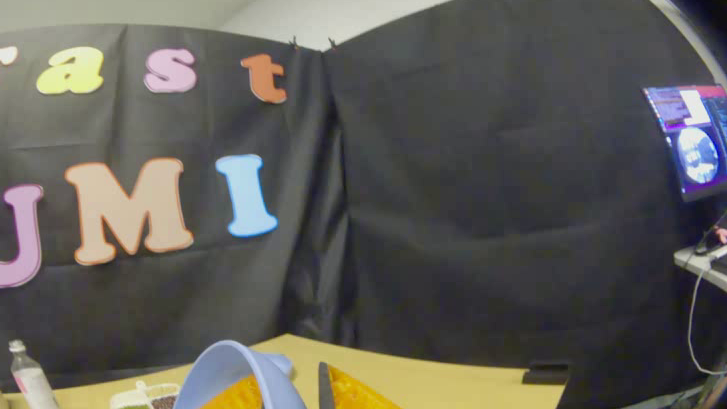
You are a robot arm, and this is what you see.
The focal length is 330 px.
Any wooden table in view? Write 1 for yes and 0 for no.
1
Find the depth of point 499,336. Measure in cm.
83.5
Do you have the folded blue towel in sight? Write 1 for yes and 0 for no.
0
